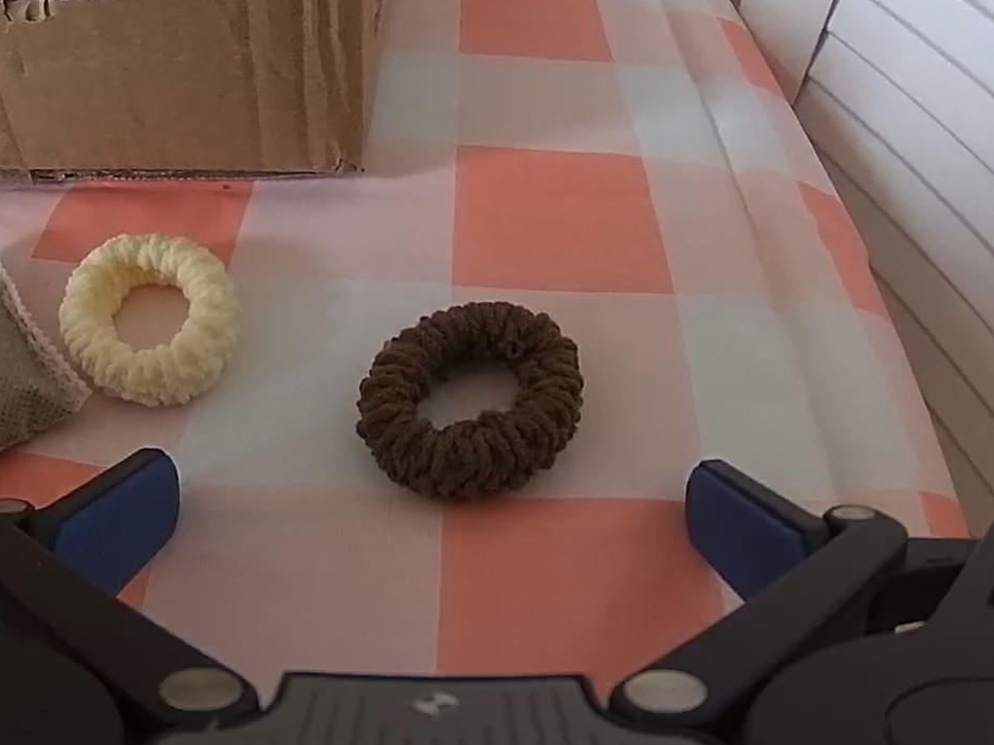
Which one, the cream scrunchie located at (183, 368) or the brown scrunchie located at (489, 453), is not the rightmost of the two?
the cream scrunchie
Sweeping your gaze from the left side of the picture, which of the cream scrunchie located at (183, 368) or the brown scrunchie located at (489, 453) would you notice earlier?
the cream scrunchie
